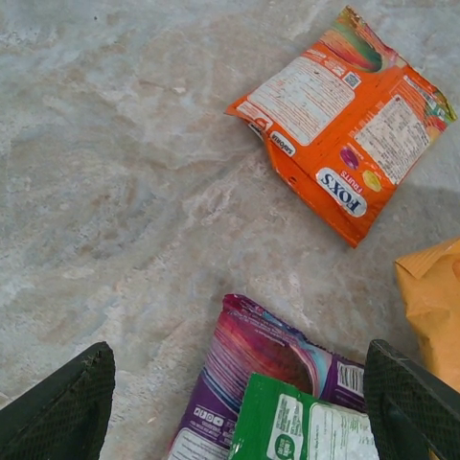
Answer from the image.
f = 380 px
If a robot that mixes up left and right were told to grab the one on the right in this view, which of the purple packet at (251, 342) or the orange-white packet at (345, 120) would it grab?
=> the purple packet
From the camera's viewpoint, on which side of the orange-white packet at (345, 120) is the purple packet at (251, 342) not located: left or right?
=> right
